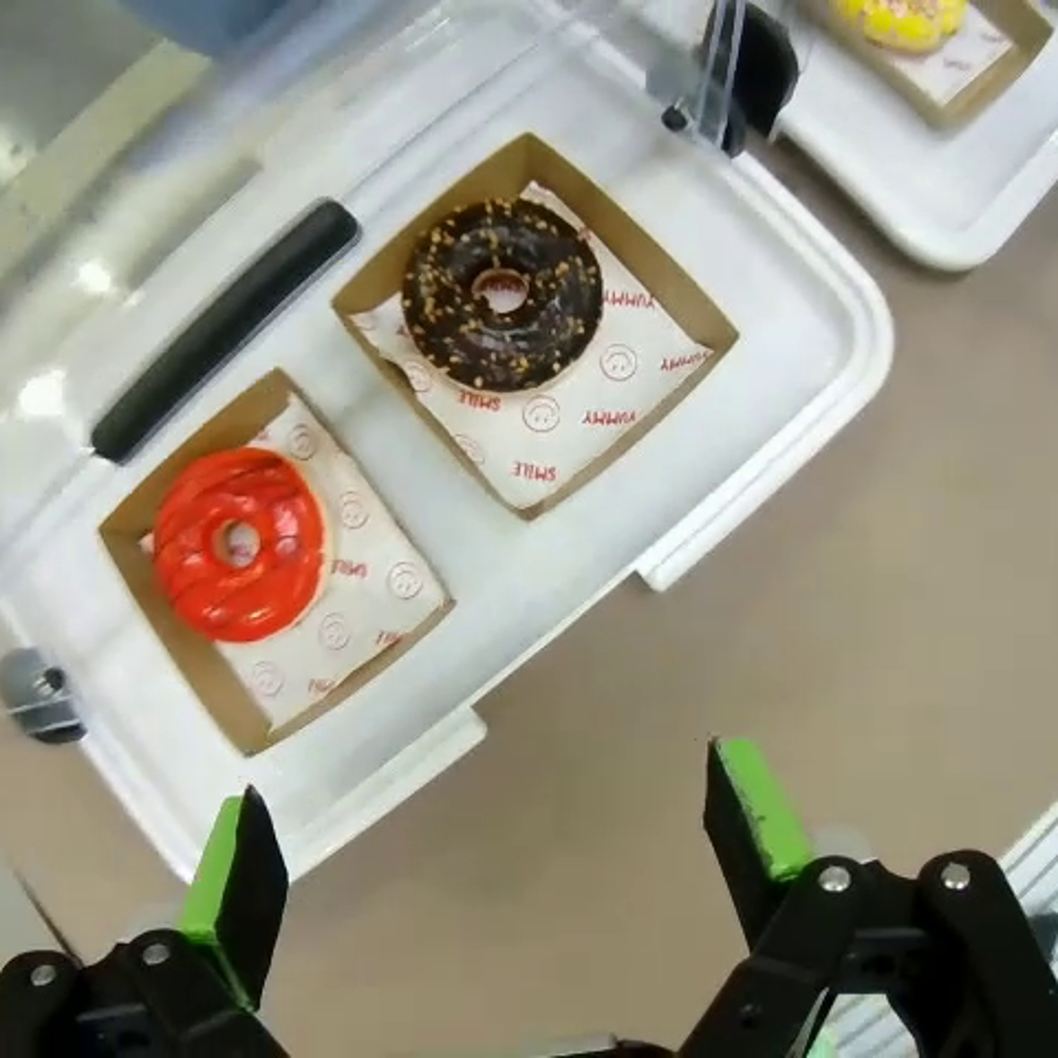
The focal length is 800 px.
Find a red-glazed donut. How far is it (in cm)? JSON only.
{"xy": [230, 600], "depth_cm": 37.2}
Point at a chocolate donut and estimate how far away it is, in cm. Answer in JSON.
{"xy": [490, 241], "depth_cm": 34.9}
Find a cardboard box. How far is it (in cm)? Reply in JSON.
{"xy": [525, 164], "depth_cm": 35.5}
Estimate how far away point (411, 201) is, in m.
0.384
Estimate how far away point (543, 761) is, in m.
0.379
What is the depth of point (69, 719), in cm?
39.6
